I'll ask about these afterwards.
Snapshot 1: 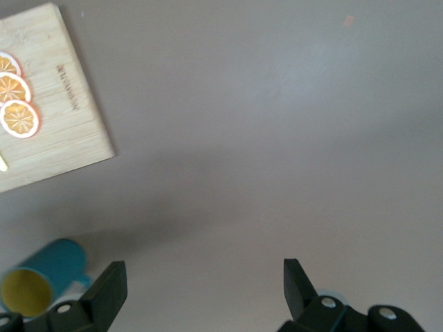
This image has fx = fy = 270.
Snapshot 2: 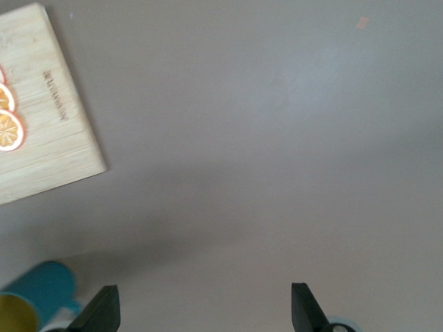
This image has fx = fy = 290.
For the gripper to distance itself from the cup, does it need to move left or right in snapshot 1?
right
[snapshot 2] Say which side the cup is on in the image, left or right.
left
